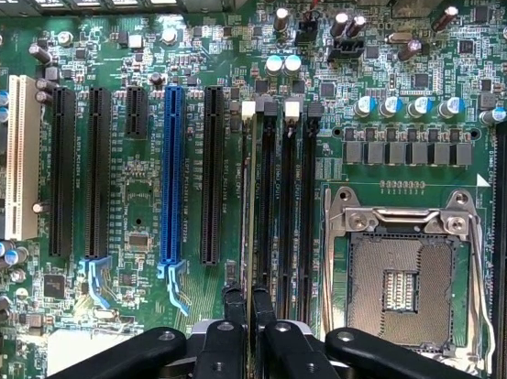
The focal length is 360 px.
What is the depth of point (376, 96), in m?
0.18
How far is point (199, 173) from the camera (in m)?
0.19
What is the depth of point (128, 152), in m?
0.20
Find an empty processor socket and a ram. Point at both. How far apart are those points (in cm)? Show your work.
Empty processor socket: pixel (402, 285), depth ≈ 17.9 cm
Ram: pixel (249, 202), depth ≈ 18.2 cm
Offset in the image plane ≈ 8.6 cm
Depth offset = 18.2 − 17.9 = 0.3 cm
Distance = √(offset in the image plane² + depth offset²) = √(8.6² + 0.3²) = 8.6 cm
